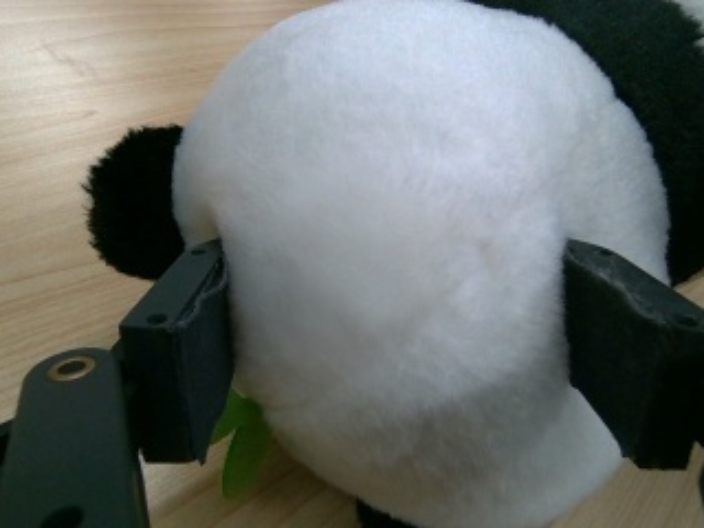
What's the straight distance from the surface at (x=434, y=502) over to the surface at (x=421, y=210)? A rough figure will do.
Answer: 65 mm
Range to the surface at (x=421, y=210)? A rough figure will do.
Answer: 87 mm
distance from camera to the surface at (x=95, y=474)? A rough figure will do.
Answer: 49 mm
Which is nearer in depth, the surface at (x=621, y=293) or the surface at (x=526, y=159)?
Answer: the surface at (x=621, y=293)
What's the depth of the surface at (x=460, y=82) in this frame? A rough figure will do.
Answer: 96 mm
